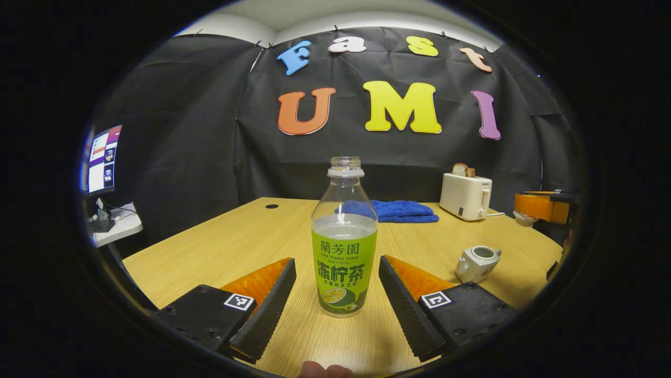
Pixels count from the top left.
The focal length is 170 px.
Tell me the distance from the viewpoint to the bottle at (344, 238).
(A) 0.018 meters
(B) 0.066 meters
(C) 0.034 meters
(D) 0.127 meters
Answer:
(D)
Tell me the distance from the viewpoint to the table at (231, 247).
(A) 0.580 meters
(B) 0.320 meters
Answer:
(B)
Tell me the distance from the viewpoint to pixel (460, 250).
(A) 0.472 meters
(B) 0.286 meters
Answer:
(B)
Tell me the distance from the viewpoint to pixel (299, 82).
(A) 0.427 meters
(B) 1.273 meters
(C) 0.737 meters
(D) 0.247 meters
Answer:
(C)
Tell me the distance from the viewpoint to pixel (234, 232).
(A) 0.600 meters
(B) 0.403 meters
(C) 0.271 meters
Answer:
(B)
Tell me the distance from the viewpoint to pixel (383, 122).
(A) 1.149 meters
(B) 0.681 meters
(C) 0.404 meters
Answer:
(B)
